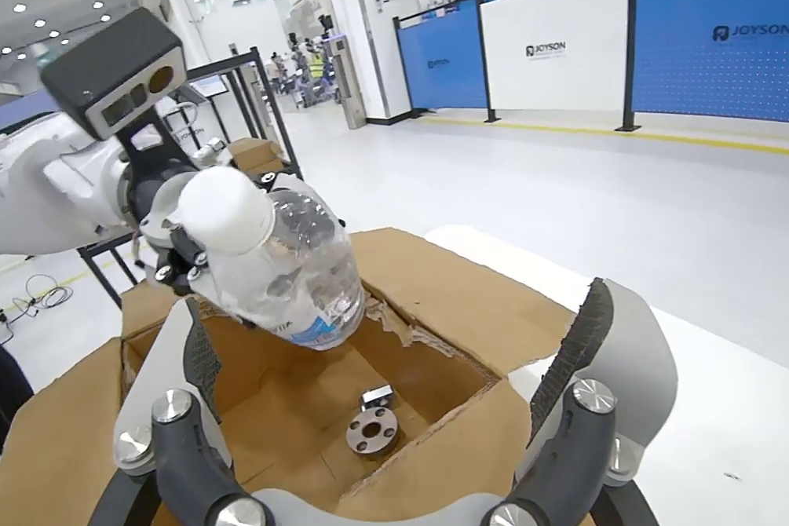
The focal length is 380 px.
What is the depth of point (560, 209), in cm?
192.3
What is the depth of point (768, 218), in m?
1.425
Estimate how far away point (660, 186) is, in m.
1.843
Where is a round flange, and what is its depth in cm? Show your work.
Location: (374, 435)
Opposite edges: (346, 431), (399, 431)
Size in the image = 399 - 346 = 53 px
Actual size ≈ 5.5 cm
Distance = focal length * actual size / size in the image = 380 * 5.5 / 53 = 39.4 cm
